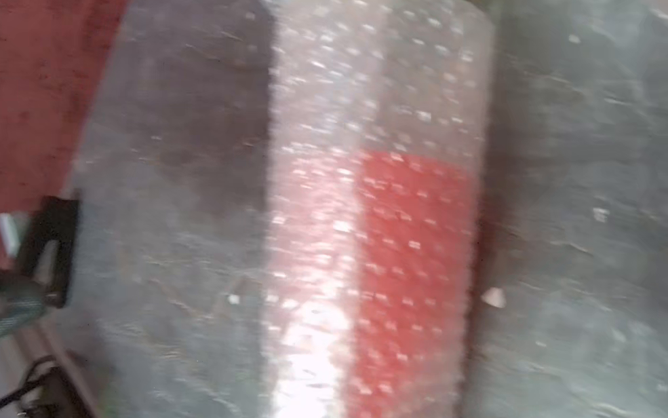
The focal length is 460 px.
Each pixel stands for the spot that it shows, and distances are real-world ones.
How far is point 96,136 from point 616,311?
1.736 ft

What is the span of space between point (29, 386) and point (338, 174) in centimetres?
40.7

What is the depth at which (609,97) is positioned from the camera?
7.35 inches

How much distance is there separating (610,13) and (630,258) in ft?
0.343

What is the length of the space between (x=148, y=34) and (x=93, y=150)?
0.439 feet

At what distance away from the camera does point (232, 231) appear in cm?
34.9

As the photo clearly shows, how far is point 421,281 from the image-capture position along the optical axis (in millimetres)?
179

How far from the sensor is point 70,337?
489 millimetres

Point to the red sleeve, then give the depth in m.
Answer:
[382,234], 0.175 m

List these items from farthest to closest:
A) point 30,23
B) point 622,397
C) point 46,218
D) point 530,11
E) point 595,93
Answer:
point 30,23, point 46,218, point 530,11, point 595,93, point 622,397

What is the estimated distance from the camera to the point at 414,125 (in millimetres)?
177

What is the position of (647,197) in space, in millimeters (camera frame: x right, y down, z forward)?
(128, -4, 170)

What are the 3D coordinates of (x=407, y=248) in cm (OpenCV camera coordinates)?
(3.0, 1.4, 17.7)

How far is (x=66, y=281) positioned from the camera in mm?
504

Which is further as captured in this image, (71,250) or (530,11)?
(71,250)

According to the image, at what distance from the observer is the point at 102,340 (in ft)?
1.468

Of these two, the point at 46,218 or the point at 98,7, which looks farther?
the point at 98,7

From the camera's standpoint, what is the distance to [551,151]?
19.9cm
